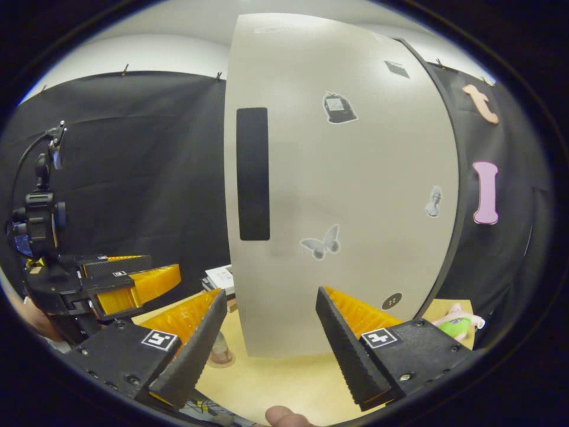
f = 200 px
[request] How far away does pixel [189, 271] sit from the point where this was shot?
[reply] 83 cm
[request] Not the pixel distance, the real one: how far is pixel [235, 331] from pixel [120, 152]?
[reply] 124 cm
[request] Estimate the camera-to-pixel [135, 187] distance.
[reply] 80 cm
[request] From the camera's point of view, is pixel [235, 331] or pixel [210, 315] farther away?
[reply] Pixel [235, 331]
